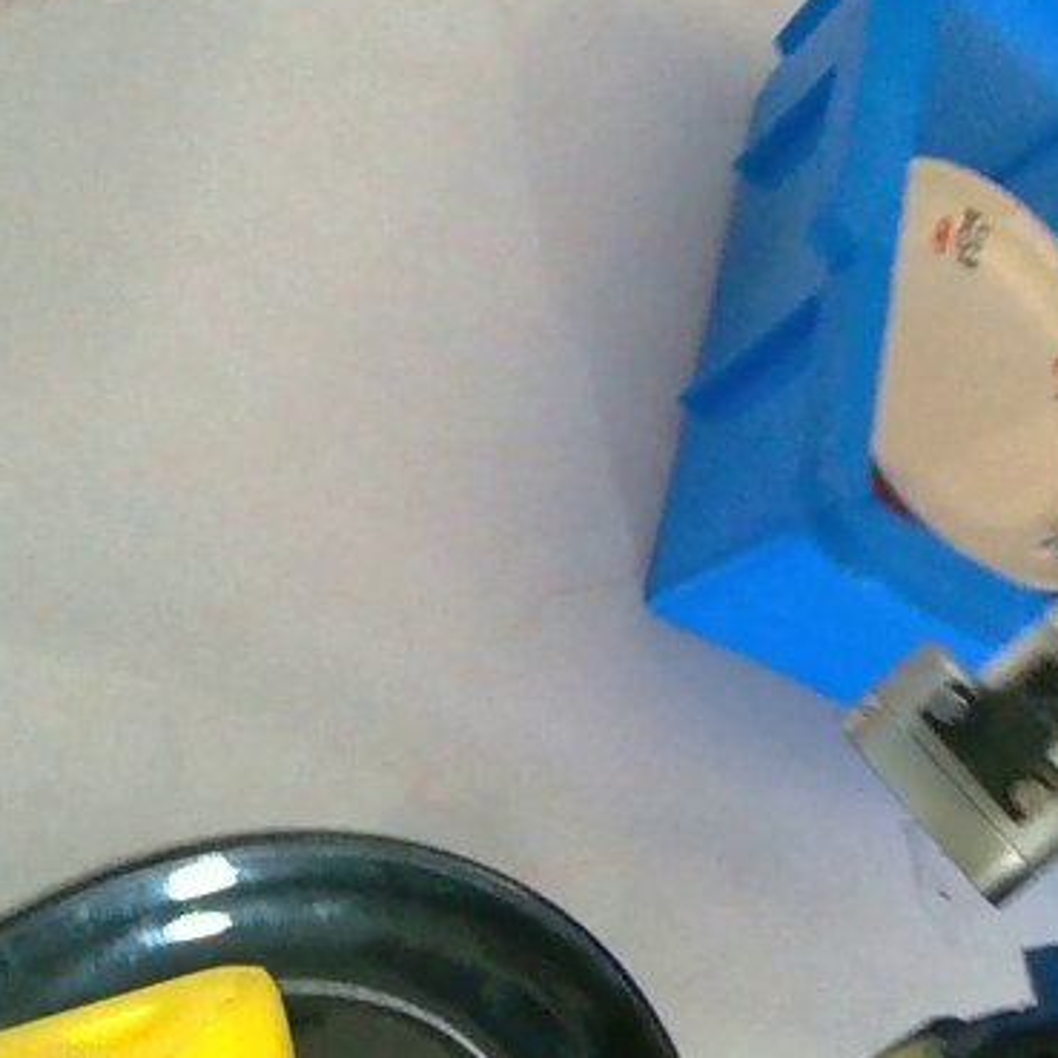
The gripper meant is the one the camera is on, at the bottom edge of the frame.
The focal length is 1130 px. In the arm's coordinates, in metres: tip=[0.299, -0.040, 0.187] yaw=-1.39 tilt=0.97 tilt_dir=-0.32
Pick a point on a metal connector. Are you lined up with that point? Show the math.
Metal connector: pixel (996, 764)
Spot straight below the gripper: (206, 1028)
Gap right in the picture ≈ 0.082 m
Gap up in the picture ≈ 0.039 m
Picture right, in the arm's axes = (cos(yaw), sin(yaw)) = (cos(-1.39), sin(-1.39)) = (0.180, -0.984)
Picture up, in the arm's axes = (-sin(yaw), cos(yaw)) = (0.984, 0.180)
Move = gap right × picture right + gap up × picture up = 0.082 × (0.180, -0.984) + 0.039 × (0.984, 0.180) = (0.053, -0.074) m
New position = tip + move = (0.299, -0.040) + (0.053, -0.074) = (0.352, -0.114) m
Distance to move = √(0.053² + (-0.074)²) = 0.091 m
Lined up (within 0.02 m)? 0.091 ≥ 0.02, so no
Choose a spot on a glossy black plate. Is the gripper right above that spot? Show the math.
Glossy black plate: pixel (437, 1022)
Spot straight below the gripper: (206, 1028)
Gap right in the picture ≈ 0.028 m
Gap up in the picture ≈ 0.001 m
Picture right, in the arm's axes = (cos(yaw), sin(yaw)) = (cos(-1.39), sin(-1.39)) = (0.180, -0.984)
Picture up, in the arm's axes = (-sin(yaw), cos(yaw)) = (0.984, 0.180)
Move = gap right × picture right + gap up × picture up = 0.028 × (0.180, -0.984) + 0.001 × (0.984, 0.180) = (0.006, -0.027) m
New position = tip + move = (0.299, -0.040) + (0.006, -0.027) = (0.305, -0.067) m
Distance to move = √(0.006² + (-0.027)²) = 0.028 m
Lined up (within 0.02 m)? 0.028 ≥ 0.02, so no
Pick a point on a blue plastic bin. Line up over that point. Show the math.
Blue plastic bin: pixel (795, 491)
Spot straight below the gripper: (206, 1028)
Gap right in the picture ≈ 0.084 m
Gap up in the picture ≈ 0.106 m
Picture right, in the arm's axes = (cos(yaw), sin(yaw)) = (cos(-1.39), sin(-1.39)) = (0.180, -0.984)
Picture up, in the arm's axes = (-sin(yaw), cos(yaw)) = (0.984, 0.180)
Move = gap right × picture right + gap up × picture up = 0.084 × (0.180, -0.984) + 0.106 × (0.984, 0.180) = (0.119, -0.064) m
New position = tip + move = (0.299, -0.040) + (0.119, -0.064) = (0.418, -0.104) m
Distance to move = √(0.119² + (-0.064)²) = 0.135 m
Lined up to begin with (within 0.02 m)? 0.135 ≥ 0.02, so no
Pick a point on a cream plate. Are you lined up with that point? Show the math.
Cream plate: pixel (996, 377)
Spot straight below the gripper: (206, 1028)
Gap right in the picture ≈ 0.223 m
Gap up in the picture ≈ 0.210 m
Picture right, in the arm's axes = (cos(yaw), sin(yaw)) = (cos(-1.39), sin(-1.39)) = (0.180, -0.984)
Picture up, in the arm's axes = (-sin(yaw), cos(yaw)) = (0.984, 0.180)
Move = gap right × picture right + gap up × picture up = 0.223 × (0.180, -0.984) + 0.210 × (0.984, 0.180) = (0.247, -0.182) m
New position = tip + move = (0.299, -0.040) + (0.247, -0.182) = (0.546, -0.222) m
Distance to move = √(0.247² + (-0.182)²) = 0.307 m
Lined up (within 0.02 m)? 0.307 ≥ 0.02, so no
